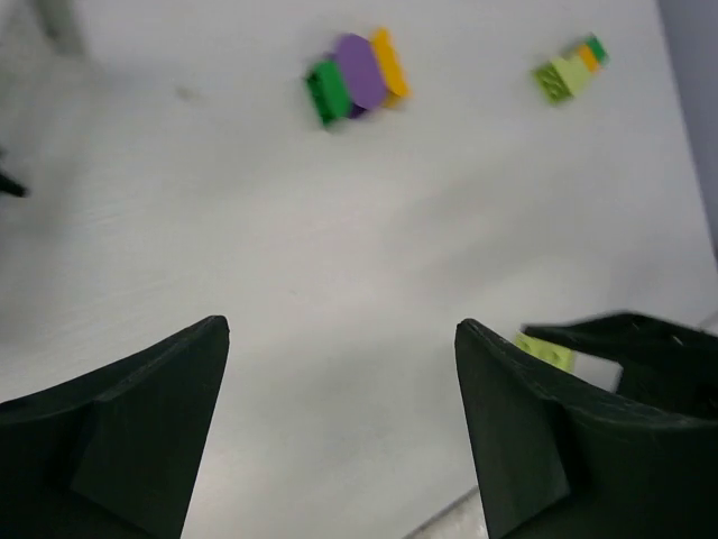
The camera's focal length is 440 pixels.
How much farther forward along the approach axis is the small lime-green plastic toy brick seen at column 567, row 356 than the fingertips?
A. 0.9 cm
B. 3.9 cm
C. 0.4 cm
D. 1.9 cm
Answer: B.
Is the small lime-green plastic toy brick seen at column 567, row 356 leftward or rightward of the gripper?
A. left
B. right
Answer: B.
